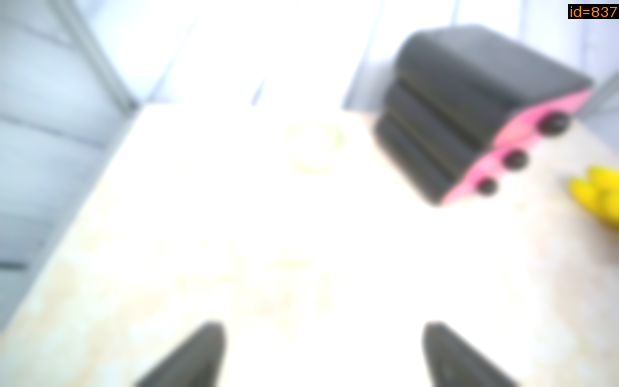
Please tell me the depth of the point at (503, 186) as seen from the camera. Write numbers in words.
Forty-one centimetres

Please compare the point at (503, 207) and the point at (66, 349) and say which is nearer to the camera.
The point at (66, 349)

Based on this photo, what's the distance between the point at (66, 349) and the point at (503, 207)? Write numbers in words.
Sixty-three centimetres

